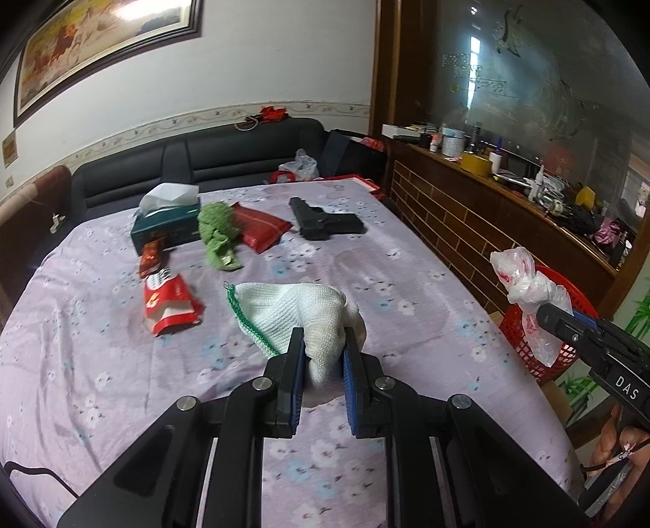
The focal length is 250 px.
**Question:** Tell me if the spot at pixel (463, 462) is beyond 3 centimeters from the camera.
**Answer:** Yes.

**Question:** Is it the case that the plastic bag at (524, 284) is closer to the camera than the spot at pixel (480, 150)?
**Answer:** Yes.

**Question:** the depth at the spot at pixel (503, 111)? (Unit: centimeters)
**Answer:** Looks like 57.9 centimeters.

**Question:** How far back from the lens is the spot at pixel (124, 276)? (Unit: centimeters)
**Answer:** 32.2 centimeters.

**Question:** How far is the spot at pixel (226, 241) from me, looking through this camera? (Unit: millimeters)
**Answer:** Roughly 366 millimeters.

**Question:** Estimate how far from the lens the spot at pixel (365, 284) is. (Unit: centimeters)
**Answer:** The camera is 33.9 centimeters from the spot at pixel (365, 284).

